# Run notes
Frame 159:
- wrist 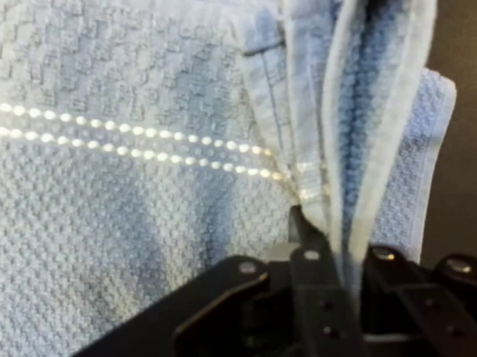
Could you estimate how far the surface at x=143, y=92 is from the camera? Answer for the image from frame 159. Roughly 0.167 m
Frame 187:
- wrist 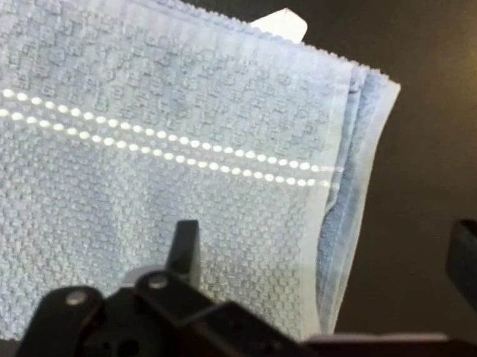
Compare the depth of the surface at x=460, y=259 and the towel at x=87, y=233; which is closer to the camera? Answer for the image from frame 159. The surface at x=460, y=259
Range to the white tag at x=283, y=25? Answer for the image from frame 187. Roughly 0.252 m
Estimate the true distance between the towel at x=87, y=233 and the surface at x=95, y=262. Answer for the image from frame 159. Roughly 0.011 m
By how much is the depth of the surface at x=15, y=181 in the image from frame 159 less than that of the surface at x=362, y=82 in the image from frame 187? 0.084 m
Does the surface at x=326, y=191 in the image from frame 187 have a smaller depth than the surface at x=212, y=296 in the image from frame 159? Nope
